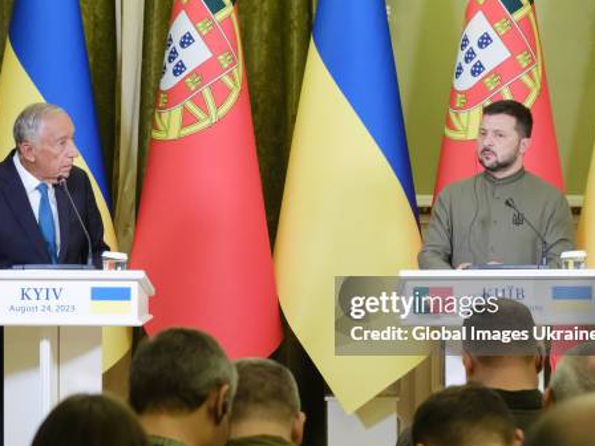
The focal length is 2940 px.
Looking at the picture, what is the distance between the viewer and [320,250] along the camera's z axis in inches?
497

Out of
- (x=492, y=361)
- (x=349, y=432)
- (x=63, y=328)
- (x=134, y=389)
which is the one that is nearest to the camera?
(x=134, y=389)

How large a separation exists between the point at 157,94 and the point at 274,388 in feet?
22.8

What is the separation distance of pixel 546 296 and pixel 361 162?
288cm

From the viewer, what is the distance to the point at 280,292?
1276 centimetres

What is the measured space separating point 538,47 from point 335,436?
2.03 m

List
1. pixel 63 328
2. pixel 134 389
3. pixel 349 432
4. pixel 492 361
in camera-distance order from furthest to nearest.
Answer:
pixel 349 432
pixel 63 328
pixel 492 361
pixel 134 389

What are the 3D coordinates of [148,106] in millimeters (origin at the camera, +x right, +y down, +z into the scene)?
(-715, -556, 14071)

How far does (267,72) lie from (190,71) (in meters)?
1.52

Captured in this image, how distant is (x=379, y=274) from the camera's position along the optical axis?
12.6 meters

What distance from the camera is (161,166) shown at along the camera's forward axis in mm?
12830

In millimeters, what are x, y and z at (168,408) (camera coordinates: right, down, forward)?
(-248, 355, 5630)

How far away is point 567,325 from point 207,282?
2.84 metres

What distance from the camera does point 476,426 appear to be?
5.67 meters

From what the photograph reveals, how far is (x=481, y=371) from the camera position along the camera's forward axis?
7.78 m

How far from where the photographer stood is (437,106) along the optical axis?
14369 mm

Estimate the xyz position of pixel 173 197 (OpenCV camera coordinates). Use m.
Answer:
(-0.54, -0.11, 12.75)

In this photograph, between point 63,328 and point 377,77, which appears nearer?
point 63,328

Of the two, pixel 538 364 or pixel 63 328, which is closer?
pixel 538 364

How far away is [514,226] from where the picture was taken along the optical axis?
11.4 metres

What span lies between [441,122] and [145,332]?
6.32 ft

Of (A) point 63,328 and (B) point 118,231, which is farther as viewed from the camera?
(B) point 118,231

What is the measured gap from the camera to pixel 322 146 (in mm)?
12815
